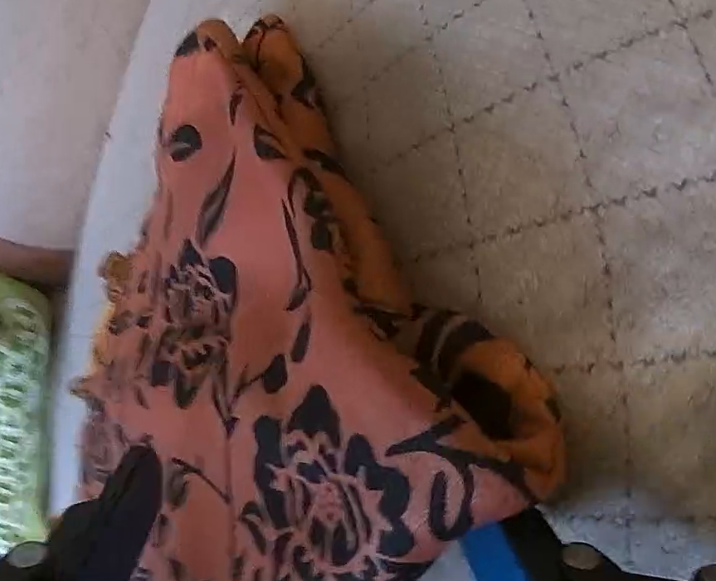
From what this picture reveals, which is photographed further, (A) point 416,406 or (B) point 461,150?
(B) point 461,150

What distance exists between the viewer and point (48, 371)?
2.175 ft

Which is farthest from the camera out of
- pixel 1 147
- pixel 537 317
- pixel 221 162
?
pixel 1 147

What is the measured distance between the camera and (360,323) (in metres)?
0.12

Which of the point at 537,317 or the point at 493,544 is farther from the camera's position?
the point at 537,317

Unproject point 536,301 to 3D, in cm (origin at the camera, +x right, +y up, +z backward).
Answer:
(4.4, -0.2, -12.0)

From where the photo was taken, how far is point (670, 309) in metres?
0.09

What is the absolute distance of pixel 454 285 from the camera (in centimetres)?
14.0

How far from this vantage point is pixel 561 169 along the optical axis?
0.383 ft

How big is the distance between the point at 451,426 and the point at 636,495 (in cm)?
4.7

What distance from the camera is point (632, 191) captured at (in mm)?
102

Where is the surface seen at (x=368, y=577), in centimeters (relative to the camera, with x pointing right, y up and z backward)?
(0.4, -6.2, -9.9)

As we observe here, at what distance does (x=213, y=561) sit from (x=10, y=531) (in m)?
0.83

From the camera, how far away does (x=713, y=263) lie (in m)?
0.09

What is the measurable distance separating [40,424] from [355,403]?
76.6 cm

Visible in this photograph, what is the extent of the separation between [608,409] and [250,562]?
10.9 cm

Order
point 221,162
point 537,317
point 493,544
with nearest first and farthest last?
point 493,544 < point 537,317 < point 221,162

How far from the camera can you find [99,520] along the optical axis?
0.08 m

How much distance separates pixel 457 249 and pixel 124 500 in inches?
4.12

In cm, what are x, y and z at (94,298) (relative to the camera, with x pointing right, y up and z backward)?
(-27.6, -0.7, -48.9)

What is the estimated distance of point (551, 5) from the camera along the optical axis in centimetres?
11.8

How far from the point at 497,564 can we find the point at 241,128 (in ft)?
0.49
